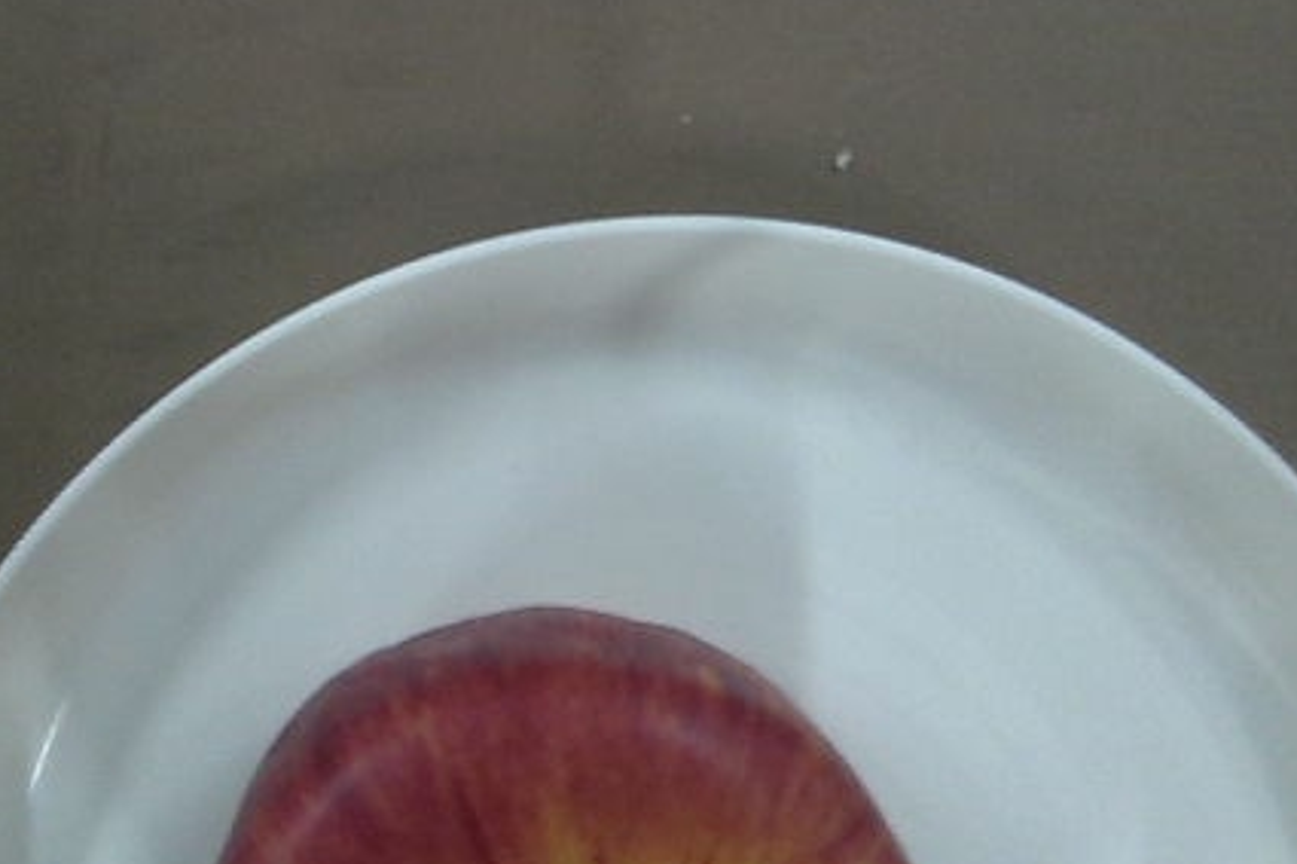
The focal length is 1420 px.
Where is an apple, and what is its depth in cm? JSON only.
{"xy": [550, 825], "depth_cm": 12.1}
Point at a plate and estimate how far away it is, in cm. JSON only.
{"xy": [697, 428], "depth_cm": 16.7}
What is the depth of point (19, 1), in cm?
17.7
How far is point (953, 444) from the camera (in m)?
0.166
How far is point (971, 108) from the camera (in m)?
0.177
